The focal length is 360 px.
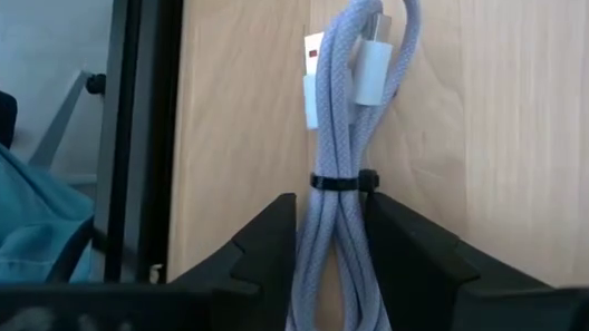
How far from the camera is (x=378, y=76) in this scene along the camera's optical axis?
0.10 m

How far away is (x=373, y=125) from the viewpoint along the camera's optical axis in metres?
0.10

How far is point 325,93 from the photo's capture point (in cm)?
9.6

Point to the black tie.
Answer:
(335, 184)

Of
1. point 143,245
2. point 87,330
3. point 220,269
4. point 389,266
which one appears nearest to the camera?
point 87,330

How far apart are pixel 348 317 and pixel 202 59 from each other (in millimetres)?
92

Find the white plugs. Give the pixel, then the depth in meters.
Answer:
[369,70], 0.098 meters

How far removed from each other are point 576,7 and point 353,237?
0.285 feet

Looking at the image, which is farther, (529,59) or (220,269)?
(529,59)

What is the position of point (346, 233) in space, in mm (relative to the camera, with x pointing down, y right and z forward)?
(19, 14, 101)

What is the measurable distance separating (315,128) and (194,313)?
7.3 centimetres

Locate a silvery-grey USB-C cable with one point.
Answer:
[353, 86]

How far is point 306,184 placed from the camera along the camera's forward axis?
4.27 inches

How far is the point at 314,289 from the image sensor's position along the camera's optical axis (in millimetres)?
101

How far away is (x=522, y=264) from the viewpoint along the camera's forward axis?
3.68 inches

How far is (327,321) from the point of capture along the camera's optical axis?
0.347ft

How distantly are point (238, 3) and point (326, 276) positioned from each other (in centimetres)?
9.1

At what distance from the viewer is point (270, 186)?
111 millimetres

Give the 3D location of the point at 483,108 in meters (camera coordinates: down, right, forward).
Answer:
(-0.016, 0.052, 0.098)

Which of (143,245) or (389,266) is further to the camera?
(143,245)
